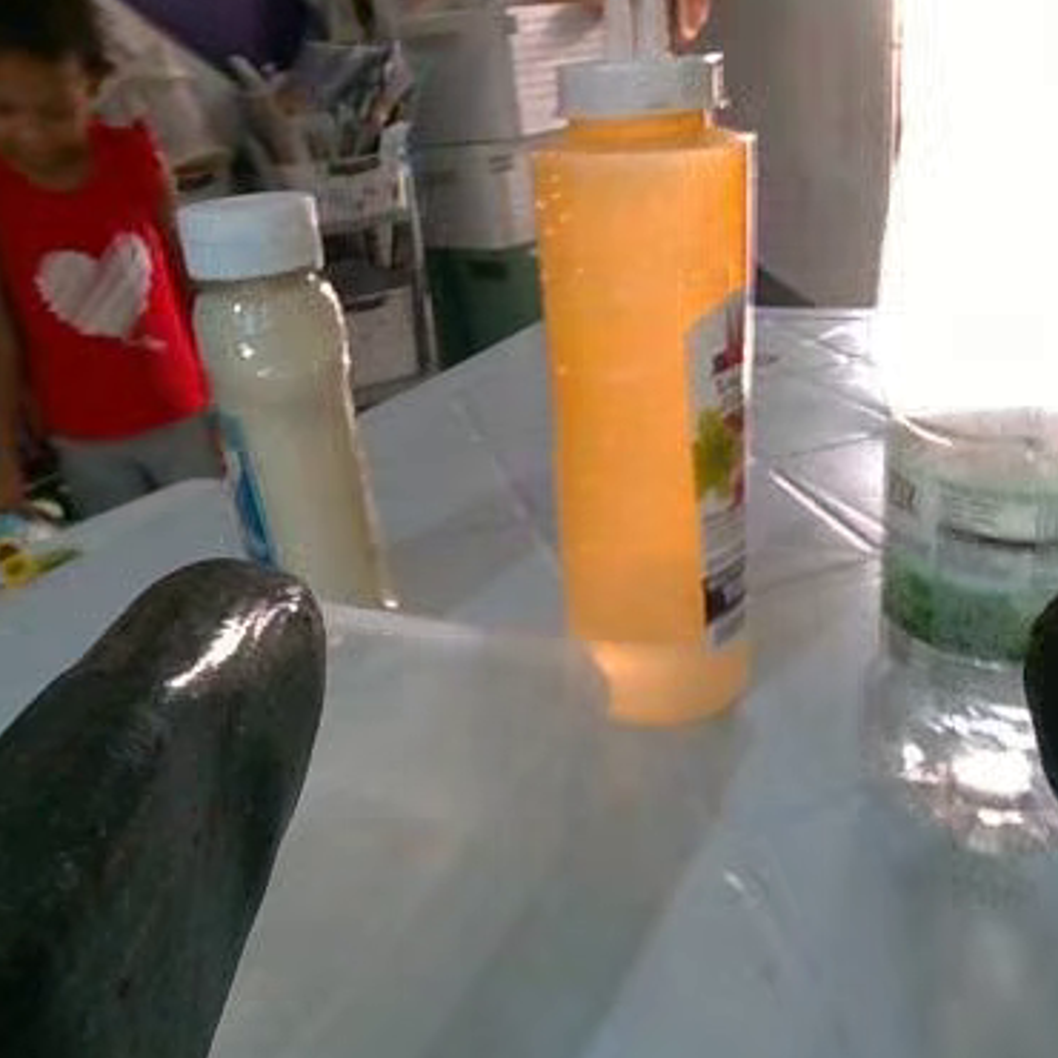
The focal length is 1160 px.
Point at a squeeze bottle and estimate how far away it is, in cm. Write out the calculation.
Position in the image: (644, 376)
Endpoints: (547, 334), (747, 334)
Size in pixels = 747 - 547 = 200 px
Physical size ≈ 4.8 cm
Depth = focal length × physical size / size in pixels = 1160 × 4.8 / 200 = 27.8 cm
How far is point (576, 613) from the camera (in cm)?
30.0
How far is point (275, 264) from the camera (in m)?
0.32
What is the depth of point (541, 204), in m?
0.27
